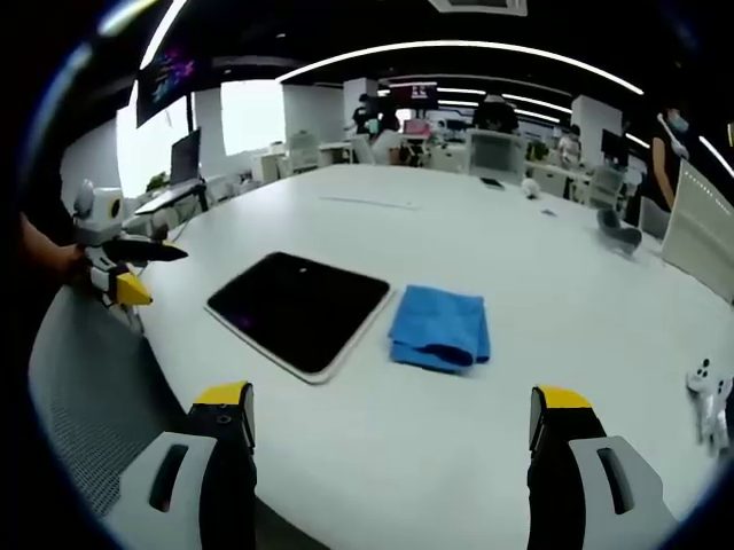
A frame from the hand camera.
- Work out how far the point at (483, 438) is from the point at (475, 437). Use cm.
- approx. 0.7 cm
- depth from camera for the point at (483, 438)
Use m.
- approx. 0.150 m
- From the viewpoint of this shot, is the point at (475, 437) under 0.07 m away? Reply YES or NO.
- NO
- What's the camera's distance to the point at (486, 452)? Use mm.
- approx. 140 mm
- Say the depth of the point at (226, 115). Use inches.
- approx. 127.7 in
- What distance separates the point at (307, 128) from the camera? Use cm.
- approx. 488.3 cm
